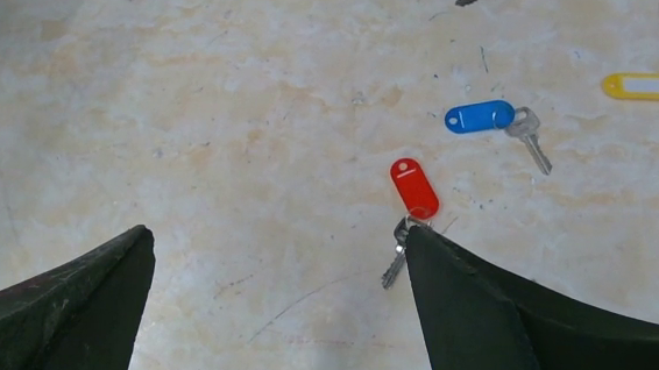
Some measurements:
**Question:** If you trim the photo inward from its right edge, which gets cut off first, the blue key at column 493, row 115 or the yellow key at column 622, row 86?
**Answer:** The yellow key.

**Question:** Would the NumPy slice img[:, :img.shape[1] // 2] include the yellow key at column 622, row 86?
**Answer:** No.

